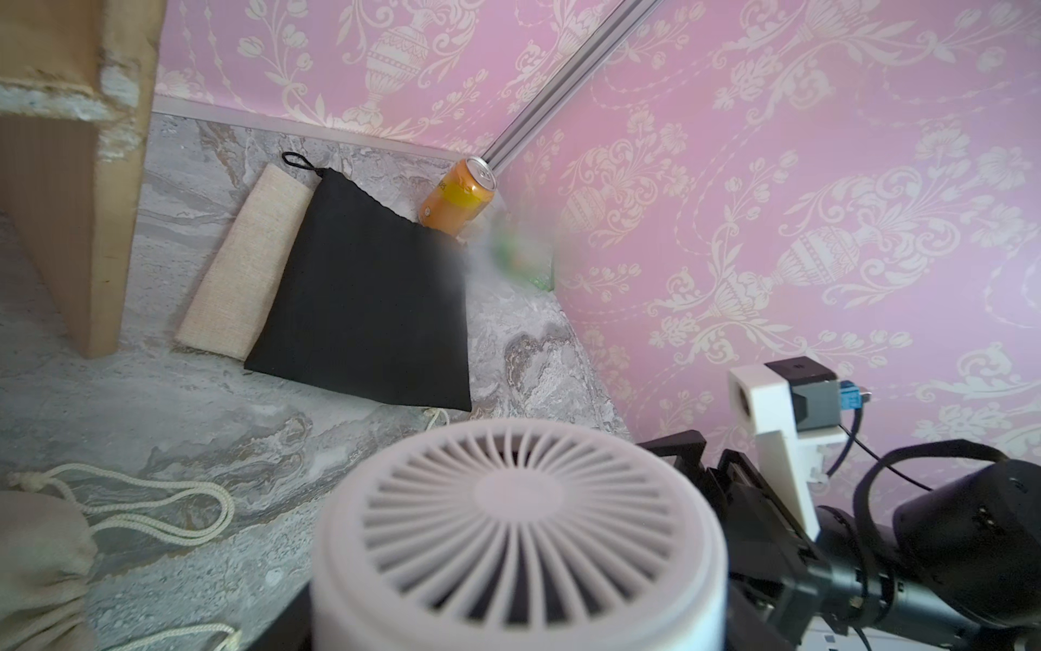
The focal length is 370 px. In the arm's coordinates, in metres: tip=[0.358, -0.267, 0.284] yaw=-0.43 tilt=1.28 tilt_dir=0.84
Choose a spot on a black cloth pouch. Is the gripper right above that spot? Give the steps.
Black cloth pouch: pixel (363, 331)
Spot straight below the gripper: (516, 526)
Gap right in the image ≈ 0.020 m (measured in the arm's xy plane; from this camera angle, the point appears left of the landing spot)
Gap up in the image ≈ 0.208 m
Image right, in the arm's axes = (cos(yaw), sin(yaw)) = (cos(-0.43), sin(-0.43)) = (0.909, -0.417)
Image up, in the arm's axes = (-sin(yaw), cos(yaw)) = (0.417, 0.909)
Move = gap right × image right + gap up × image up = 0.020 × (0.909, -0.417) + 0.208 × (0.417, 0.909) = (0.105, 0.181) m
Target = tip + move = (0.358, -0.267) + (0.105, 0.181) = (0.463, -0.086) m
Length of the move = √(0.105² + 0.181²) = 0.209 m
Lined up (within 0.02 m)? 0.209 ≥ 0.02, so no
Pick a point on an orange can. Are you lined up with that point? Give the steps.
Orange can: pixel (464, 191)
Spot straight below the gripper: (516, 526)
Gap right in the image ≈ 0.066 m (measured in the arm's xy plane; from this camera angle, the point appears left of the landing spot)
Gap up in the image ≈ 0.403 m
Image right, in the arm's axes = (cos(yaw), sin(yaw)) = (cos(-0.43), sin(-0.43)) = (0.909, -0.417)
Image up, in the arm's axes = (-sin(yaw), cos(yaw)) = (0.417, 0.909)
Move = gap right × image right + gap up × image up = 0.066 × (0.909, -0.417) + 0.403 × (0.417, 0.909) = (0.228, 0.339) m
Target = tip + move = (0.358, -0.267) + (0.228, 0.339) = (0.586, 0.072) m
Length of the move = √(0.228² + 0.339²) = 0.409 m
Lined up (within 0.02 m)? 0.409 ≥ 0.02, so no
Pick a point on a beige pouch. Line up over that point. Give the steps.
Beige pouch: pixel (229, 308)
Spot straight below the gripper: (516, 526)
Gap right in the image ≈ -0.085 m
Gap up in the image ≈ 0.181 m
Image right, in the arm's axes = (cos(yaw), sin(yaw)) = (cos(-0.43), sin(-0.43)) = (0.909, -0.417)
Image up, in the arm's axes = (-sin(yaw), cos(yaw)) = (0.417, 0.909)
Move = gap right × image right + gap up × image up = -0.085 × (0.909, -0.417) + 0.181 × (0.417, 0.909) = (-0.002, 0.200) m
Target = tip + move = (0.358, -0.267) + (-0.002, 0.200) = (0.356, -0.067) m
Length of the move = √((-0.002)² + 0.200²) = 0.200 m
Lined up to begin with (within 0.02 m)? 0.200 ≥ 0.02, so no
